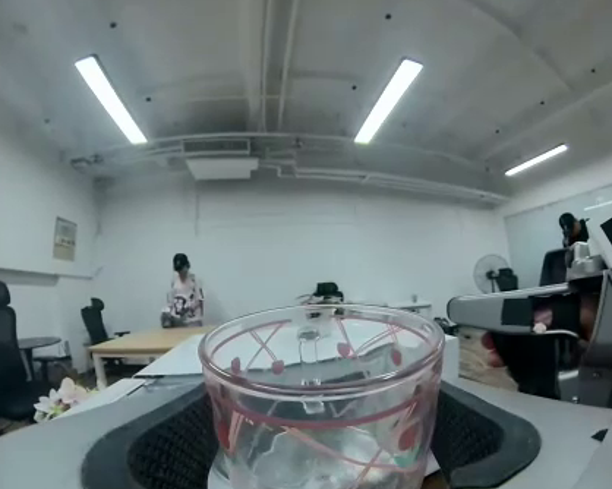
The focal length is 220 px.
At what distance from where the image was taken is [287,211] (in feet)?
12.128

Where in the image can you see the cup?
(322, 429)

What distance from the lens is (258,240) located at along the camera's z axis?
3513mm

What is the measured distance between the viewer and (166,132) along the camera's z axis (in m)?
2.981

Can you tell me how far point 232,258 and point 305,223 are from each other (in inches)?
51.71

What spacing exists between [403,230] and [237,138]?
3185 mm

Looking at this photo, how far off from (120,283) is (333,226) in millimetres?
3673

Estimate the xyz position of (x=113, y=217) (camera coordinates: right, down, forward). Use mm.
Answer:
(-3310, -562, 3192)

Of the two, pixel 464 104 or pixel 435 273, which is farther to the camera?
pixel 435 273

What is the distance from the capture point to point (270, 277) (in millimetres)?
3423

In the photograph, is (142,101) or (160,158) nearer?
(142,101)

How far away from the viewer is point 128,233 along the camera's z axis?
3185 mm

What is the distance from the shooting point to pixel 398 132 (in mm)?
3704

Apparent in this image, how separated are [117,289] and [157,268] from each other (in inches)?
31.62

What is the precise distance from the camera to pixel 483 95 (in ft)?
8.537

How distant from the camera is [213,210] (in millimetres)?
3497

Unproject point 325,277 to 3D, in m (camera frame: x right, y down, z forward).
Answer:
(0.322, 0.535, 3.567)
